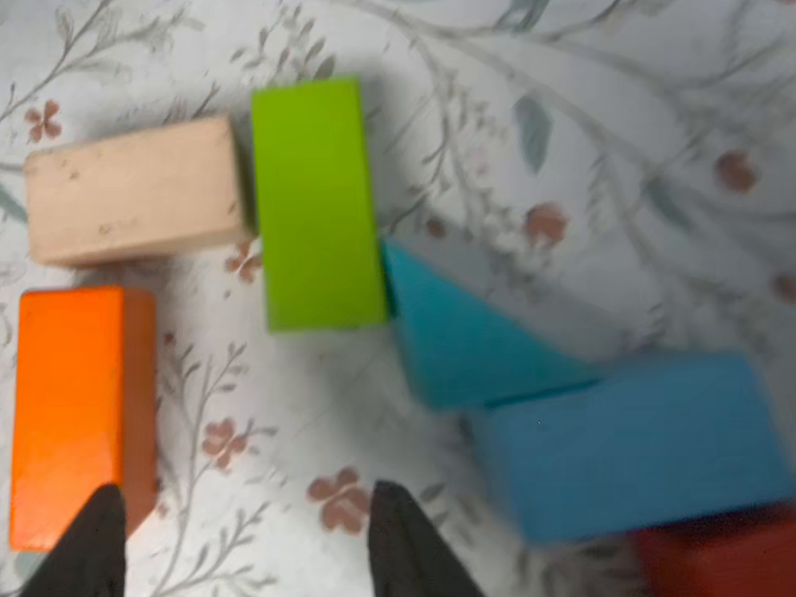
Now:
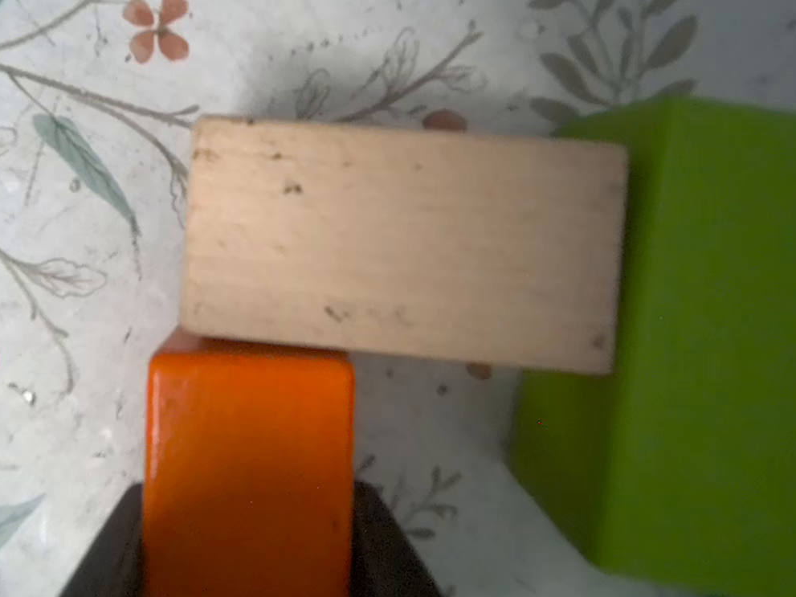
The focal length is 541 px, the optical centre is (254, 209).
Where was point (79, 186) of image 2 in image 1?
[6, 218]
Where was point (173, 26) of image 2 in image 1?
[52, 119]
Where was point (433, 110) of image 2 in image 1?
hidden
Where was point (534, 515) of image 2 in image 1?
[295, 362]
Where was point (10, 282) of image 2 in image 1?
out of view
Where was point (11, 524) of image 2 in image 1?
out of view
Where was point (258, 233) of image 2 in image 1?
[72, 199]
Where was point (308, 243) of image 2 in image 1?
[97, 199]
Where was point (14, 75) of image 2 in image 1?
out of view
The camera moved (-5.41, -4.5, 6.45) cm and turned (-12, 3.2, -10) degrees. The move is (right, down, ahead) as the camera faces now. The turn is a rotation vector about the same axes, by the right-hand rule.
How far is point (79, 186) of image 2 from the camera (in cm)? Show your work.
Match in image 1: (6, 218)
Lens distortion: small
Without the rotation = (6, 218) rotated by (12, -3.2, 10) degrees = (-26, 54)
Disparity in y = 54 − 186 = -132 px
Pixels from centre = 54 − 209 = -155 px
Depth = (focal length × move down − pixels from centre × move ahead) ÷ disparity = (541 × (-4.5) − (-155) × 6.45) ÷ (-132) = (-2434.5 − (-999.75)) ÷ (-132) = -1434.75 ÷ (-132) = 10.9 cm
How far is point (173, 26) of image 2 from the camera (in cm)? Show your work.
Match in image 1: (52, 119)
Lens distortion: small, but non-square pixels can throw off triangulation
Depth ≈ 10.6 cm
